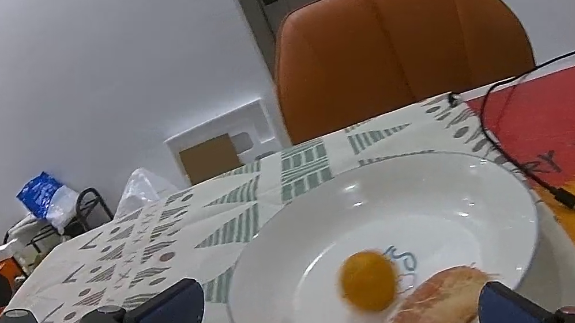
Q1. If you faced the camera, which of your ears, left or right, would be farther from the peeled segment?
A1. Right

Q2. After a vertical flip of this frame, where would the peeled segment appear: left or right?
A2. Right

